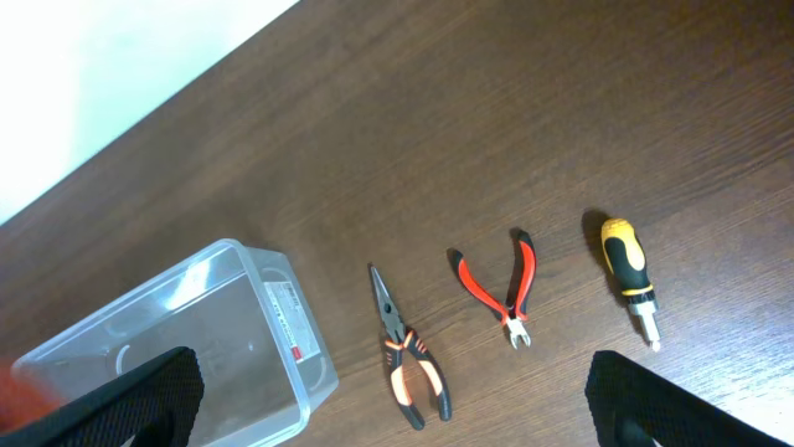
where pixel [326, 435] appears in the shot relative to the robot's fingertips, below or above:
Below
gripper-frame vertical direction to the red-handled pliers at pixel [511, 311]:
Down
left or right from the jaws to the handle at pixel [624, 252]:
Right
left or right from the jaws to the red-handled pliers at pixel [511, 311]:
Right
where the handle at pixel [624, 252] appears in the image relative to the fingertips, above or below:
Above
